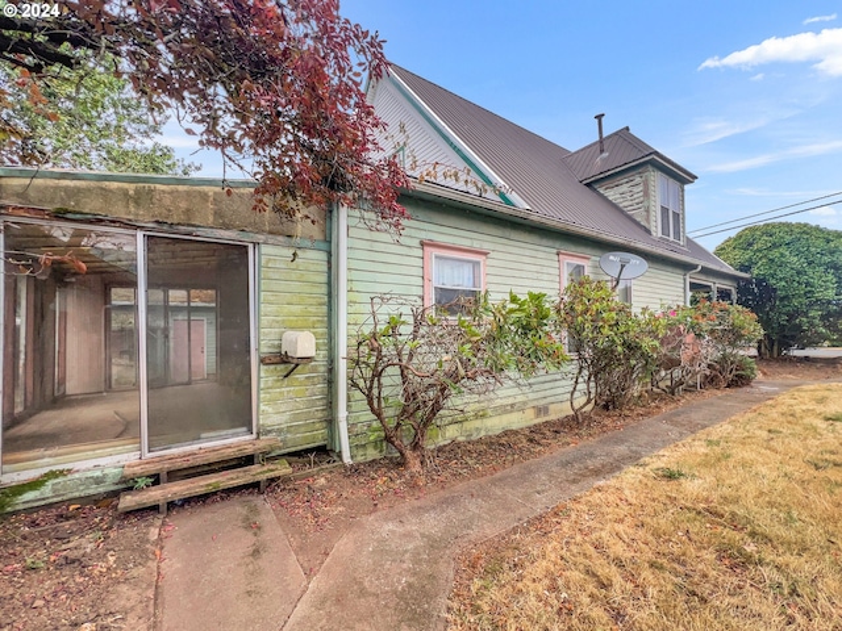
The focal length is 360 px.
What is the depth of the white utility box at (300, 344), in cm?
360.0
